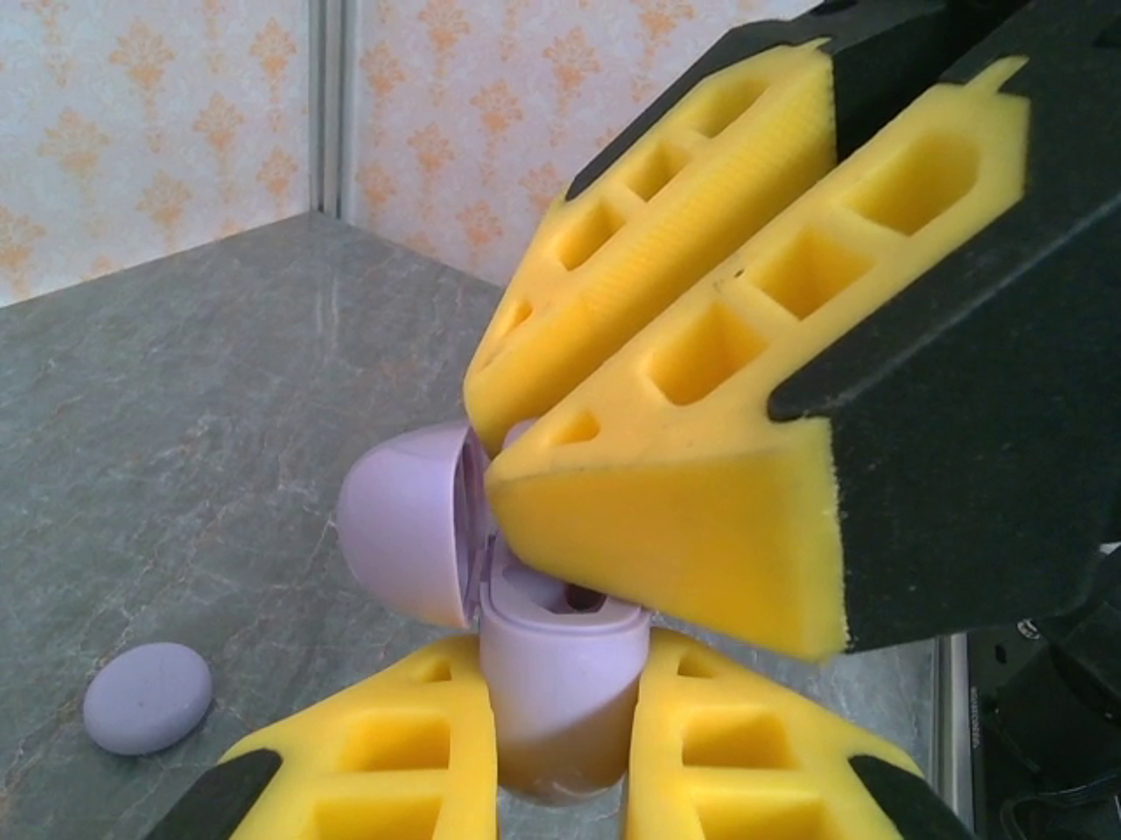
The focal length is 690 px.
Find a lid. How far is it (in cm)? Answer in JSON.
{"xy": [410, 517], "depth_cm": 7.5}
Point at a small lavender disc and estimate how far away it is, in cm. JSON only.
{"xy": [153, 692], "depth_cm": 29.7}
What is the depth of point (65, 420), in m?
0.443
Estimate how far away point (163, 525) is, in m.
0.392
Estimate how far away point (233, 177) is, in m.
0.703
